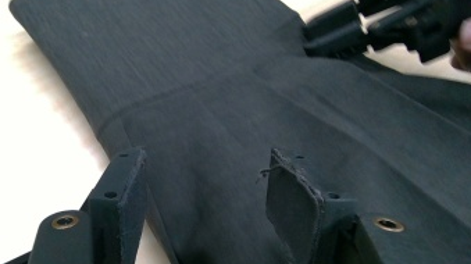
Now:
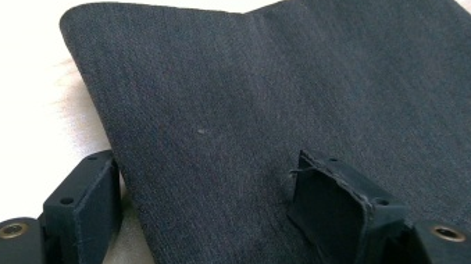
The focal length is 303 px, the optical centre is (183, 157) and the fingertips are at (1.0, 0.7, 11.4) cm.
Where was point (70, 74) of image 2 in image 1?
[20, 35]
